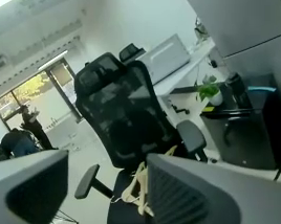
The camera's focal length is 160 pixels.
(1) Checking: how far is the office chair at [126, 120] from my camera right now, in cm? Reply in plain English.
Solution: The estimated depth of the office chair at [126, 120] from the camera is 97.2 centimetres.
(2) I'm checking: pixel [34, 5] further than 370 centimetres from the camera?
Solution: no
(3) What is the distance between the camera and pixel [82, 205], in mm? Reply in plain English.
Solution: The distance between the lens and pixel [82, 205] is 1928 millimetres.
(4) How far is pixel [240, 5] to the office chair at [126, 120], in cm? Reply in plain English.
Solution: The Euclidean distance from pixel [240, 5] to the office chair at [126, 120] measures 99.7 centimetres.
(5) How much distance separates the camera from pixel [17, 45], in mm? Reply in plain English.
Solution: The distance from the camera to pixel [17, 45] is 3008 millimetres.
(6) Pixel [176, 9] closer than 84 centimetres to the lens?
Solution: no
